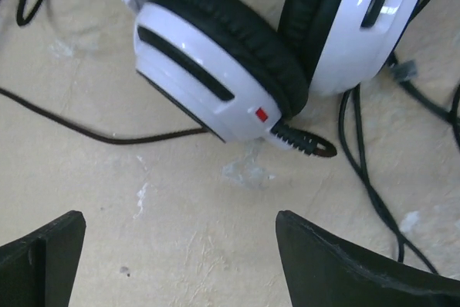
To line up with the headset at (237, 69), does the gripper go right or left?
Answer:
Right
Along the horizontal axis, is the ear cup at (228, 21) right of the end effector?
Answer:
Yes
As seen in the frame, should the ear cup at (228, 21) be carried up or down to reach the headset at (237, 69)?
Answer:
Down
